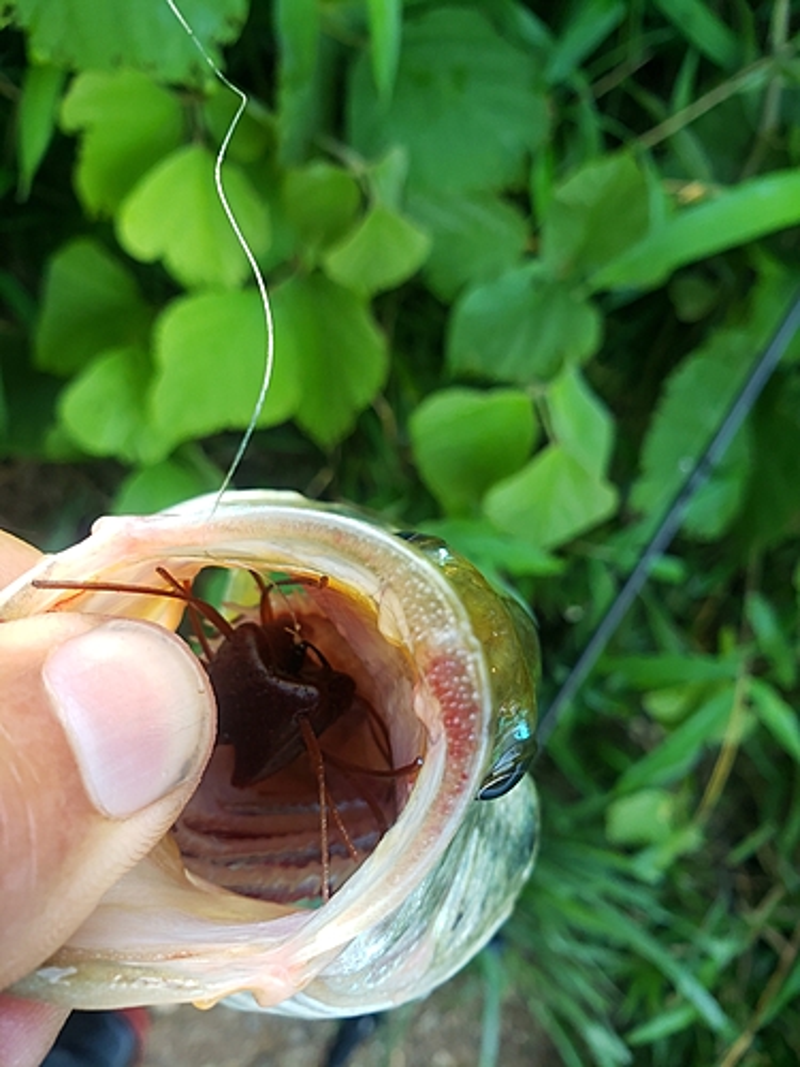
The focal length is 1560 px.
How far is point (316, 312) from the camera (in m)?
0.427
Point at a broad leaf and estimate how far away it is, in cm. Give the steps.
Location: (453, 103)
Edges: (350, 88), (547, 118)
Span in pixels = sqrt((547 - 350)^2 + (118 - 88)^2) = 199 px
Actual span: about 5.4 cm
Depth = focal length * actual span / span in pixels = 1560 * 5.4 / 199 = 42.3 cm
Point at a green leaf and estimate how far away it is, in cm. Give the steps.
Location: (694, 434)
Edges: (685, 528), (717, 333)
Span in pixels = sqrt((717 - 685)^2 + (528 - 333)^2) = 198 px
Actual span: about 6.2 cm
Depth = focal length * actual span / span in pixels = 1560 * 6.2 / 198 = 48.8 cm
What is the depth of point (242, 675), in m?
0.249
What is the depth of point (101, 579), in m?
0.225
